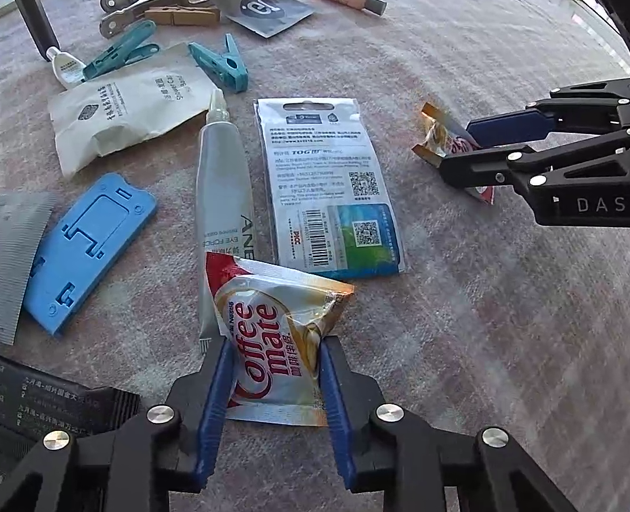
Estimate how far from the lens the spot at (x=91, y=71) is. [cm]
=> Roughly 16.4 cm
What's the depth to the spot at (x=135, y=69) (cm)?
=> Roughly 17.3 cm
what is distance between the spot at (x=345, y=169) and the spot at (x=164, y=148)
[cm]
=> Roughly 9.1 cm
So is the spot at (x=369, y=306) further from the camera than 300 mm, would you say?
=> No
